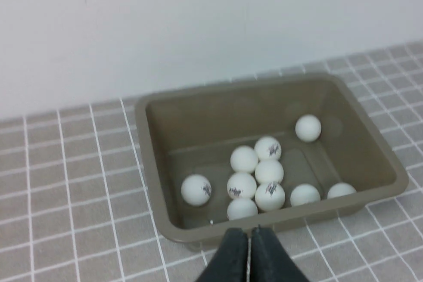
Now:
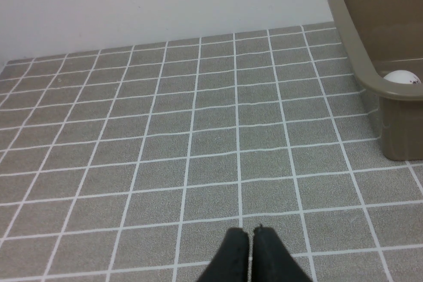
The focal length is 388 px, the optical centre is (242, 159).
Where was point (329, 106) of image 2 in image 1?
[148, 199]
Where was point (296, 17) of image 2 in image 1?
[120, 94]
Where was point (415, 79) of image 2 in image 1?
[205, 184]
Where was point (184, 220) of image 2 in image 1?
out of view
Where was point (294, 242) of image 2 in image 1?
out of view
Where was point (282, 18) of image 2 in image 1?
[107, 96]
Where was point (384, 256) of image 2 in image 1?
out of view
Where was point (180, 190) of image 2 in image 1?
out of view
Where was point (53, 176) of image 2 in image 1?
out of view
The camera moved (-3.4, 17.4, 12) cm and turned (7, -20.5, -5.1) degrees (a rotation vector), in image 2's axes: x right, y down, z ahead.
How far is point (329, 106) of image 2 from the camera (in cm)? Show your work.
Same point in image 1: (148, 199)
Lens distortion: small
Corrected for the turn = (148, 199) rotated by (-7, 20.5, 5.1) degrees = (283, 244)
Shift in y = 244 − 106 = 138 px
Pixels from centre = 244 − 159 = 85 px
Depth = (focal length × move down − pixels from centre × move ahead) / shift = (388 × 17.4 − 85 × 12) / 138 = (6751.2 − 1020) / 138 = 5731.2 / 138 = 41.5 cm
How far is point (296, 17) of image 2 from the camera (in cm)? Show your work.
Same point in image 1: (120, 94)
Lens distortion: small
Corrected for the turn = (120, 94) rotated by (-7, 20.5, 5.1) degrees = (267, 140)
Shift in y = 140 − 17 = 123 px
Pixels from centre = 140 − 159 = -19 px
Depth = (focal length × move down − pixels from centre × move ahead) / shift = (388 × 17.4 − (-19) × 12) / 123 = (6751.2 − (-228)) / 123 = 6979.2 / 123 = 56.7 cm
